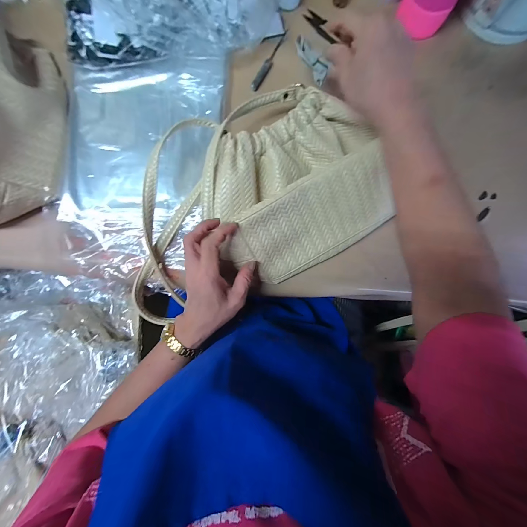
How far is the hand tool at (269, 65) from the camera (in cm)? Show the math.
Opposite edges: (285, 34), (252, 90)
Physical size parallel to the image plane ~ 11.0 cm
Apparent size = sqrt((285 - 252)**2 + (90 - 34)**2) = 65 px
Focal length ~ 230 px
Depth = focal length * physical size / apparent size = 230 * 11.0 / 65 = 38.9 cm
